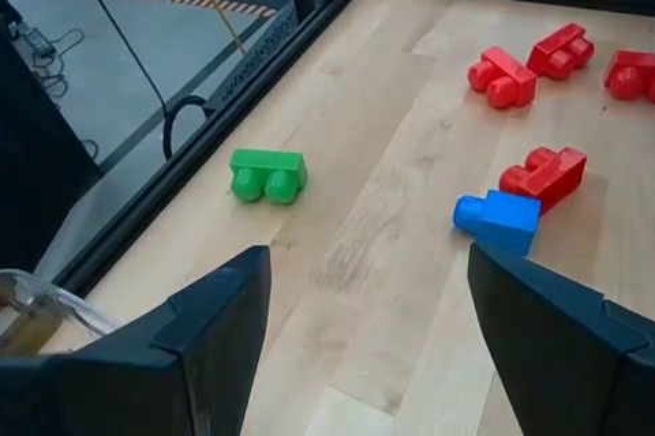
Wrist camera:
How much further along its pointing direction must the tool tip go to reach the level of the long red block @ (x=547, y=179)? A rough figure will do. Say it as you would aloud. nine inches
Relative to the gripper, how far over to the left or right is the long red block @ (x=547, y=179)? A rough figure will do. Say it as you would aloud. six inches to the right
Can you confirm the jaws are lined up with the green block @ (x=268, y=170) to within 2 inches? nope
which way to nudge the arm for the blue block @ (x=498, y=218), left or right right
